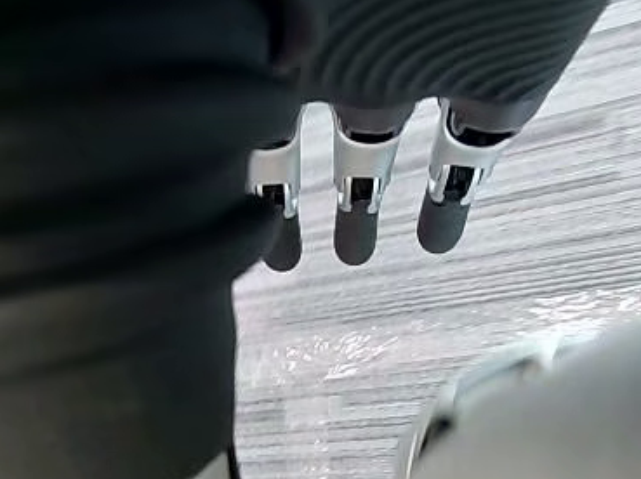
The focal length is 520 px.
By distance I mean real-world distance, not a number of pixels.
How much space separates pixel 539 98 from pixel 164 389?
9.5 cm

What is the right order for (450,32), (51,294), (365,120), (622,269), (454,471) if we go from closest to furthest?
(51,294) → (450,32) → (365,120) → (454,471) → (622,269)

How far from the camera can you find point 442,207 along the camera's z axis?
0.165 meters

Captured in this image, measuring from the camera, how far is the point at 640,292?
1.583 ft

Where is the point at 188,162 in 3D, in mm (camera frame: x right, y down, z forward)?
(-13, -8, 54)

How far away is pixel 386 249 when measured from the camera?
22.49 inches

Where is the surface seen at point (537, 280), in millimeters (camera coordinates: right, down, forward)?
(210, 40, 512)

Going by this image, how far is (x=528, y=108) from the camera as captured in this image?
0.386 ft

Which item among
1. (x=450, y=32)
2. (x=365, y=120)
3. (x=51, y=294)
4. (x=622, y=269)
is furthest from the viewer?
(x=622, y=269)

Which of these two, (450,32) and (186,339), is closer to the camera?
(186,339)

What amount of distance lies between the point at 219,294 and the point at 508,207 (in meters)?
0.523

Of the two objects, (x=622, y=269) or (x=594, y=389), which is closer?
(x=594, y=389)

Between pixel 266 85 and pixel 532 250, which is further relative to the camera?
pixel 532 250

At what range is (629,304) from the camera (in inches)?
18.96

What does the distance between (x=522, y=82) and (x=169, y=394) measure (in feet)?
0.282

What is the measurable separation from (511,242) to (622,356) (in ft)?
1.350

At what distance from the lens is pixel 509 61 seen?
97mm

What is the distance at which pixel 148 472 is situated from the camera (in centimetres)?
6.2

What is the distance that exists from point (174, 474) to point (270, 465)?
51.9 centimetres

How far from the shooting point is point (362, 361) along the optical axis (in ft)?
1.768

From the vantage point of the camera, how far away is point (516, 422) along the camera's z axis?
150 millimetres

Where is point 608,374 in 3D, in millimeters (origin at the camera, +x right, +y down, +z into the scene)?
(75, 35, 135)
